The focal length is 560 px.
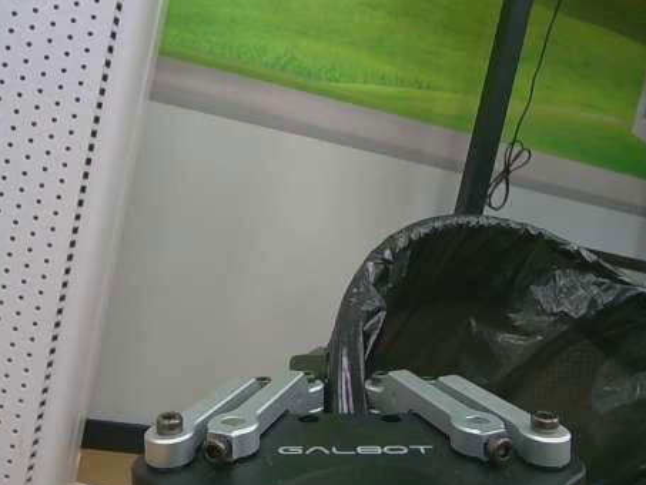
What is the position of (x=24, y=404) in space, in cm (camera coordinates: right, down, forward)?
(-30.1, 16.4, 55.7)

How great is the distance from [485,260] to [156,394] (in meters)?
0.977

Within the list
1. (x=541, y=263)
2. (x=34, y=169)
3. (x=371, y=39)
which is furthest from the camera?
(x=371, y=39)

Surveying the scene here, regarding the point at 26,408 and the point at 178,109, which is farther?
the point at 178,109

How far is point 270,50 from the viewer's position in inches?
42.82

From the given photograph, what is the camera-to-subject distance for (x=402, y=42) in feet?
3.770

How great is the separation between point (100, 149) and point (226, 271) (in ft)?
1.930

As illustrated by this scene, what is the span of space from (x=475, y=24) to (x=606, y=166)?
1.482 ft

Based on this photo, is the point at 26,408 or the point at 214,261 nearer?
the point at 26,408

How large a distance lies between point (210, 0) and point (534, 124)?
2.407 ft

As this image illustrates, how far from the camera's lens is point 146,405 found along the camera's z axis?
1113mm

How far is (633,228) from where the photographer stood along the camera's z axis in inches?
52.82

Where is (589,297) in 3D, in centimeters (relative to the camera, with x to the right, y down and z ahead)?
(13.7, 2.8, 29.2)

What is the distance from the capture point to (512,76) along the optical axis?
105.9 cm

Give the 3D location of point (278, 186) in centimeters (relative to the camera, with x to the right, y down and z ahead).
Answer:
(-9.0, -11.3, 112.5)

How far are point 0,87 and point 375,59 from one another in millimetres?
780

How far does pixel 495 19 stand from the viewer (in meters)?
1.191

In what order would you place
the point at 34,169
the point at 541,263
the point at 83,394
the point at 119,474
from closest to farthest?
the point at 541,263
the point at 34,169
the point at 83,394
the point at 119,474

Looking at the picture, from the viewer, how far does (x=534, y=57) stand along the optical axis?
4.019 feet

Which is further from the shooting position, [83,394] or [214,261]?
[214,261]

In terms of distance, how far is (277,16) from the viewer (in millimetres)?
1083

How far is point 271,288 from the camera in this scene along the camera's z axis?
1148 millimetres

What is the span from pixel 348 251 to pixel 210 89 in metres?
0.428
